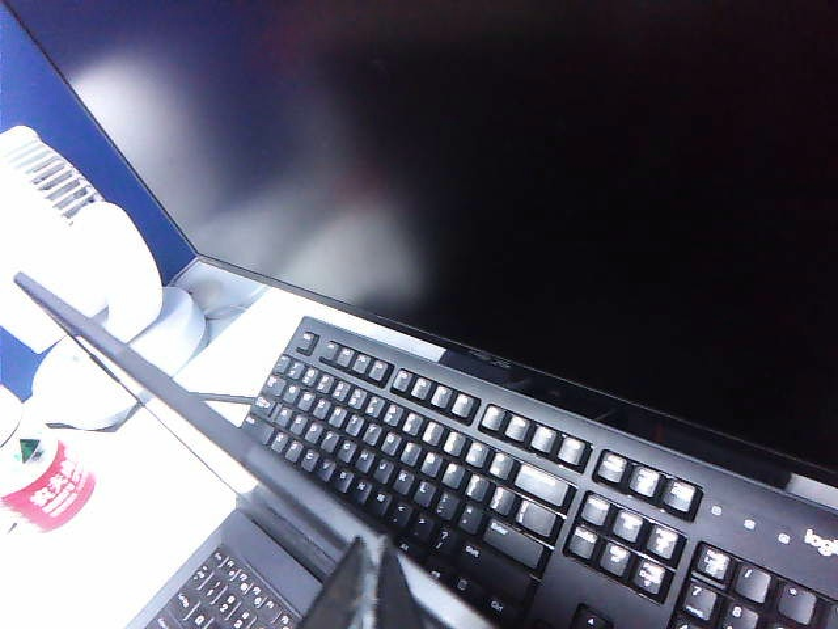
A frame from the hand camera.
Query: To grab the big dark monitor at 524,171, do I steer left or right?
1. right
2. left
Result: 1.
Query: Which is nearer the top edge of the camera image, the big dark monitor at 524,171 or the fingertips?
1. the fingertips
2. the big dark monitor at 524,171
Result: 2.
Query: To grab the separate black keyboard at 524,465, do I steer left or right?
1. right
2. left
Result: 1.
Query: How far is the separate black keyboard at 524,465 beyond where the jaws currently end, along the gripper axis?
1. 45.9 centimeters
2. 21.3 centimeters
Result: 2.
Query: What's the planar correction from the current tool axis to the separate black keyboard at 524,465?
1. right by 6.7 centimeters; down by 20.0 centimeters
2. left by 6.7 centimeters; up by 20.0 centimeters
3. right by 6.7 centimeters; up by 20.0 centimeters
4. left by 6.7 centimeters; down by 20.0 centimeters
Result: 1.
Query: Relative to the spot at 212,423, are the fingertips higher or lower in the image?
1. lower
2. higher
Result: 1.
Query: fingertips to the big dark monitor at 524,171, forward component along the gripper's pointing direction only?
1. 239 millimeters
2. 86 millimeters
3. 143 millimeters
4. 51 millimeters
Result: 3.
